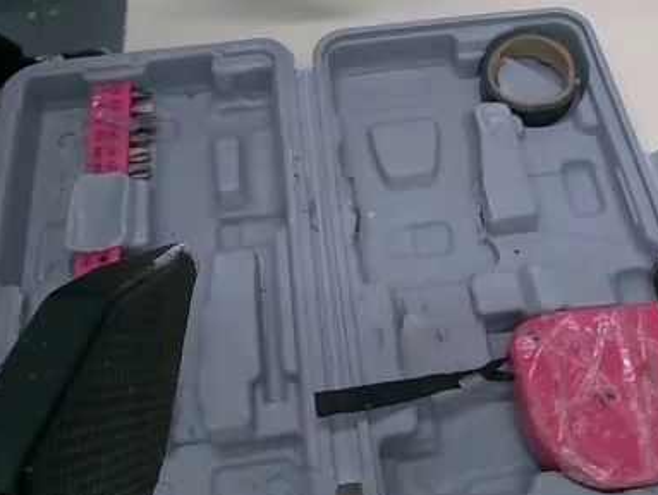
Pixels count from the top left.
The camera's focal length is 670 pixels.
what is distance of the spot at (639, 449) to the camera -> 0.196 m
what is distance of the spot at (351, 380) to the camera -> 0.215 m
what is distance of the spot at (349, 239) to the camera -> 0.240 m
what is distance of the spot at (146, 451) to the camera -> 0.083 m
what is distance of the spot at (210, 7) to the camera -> 0.318 m
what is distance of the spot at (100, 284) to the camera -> 0.076 m
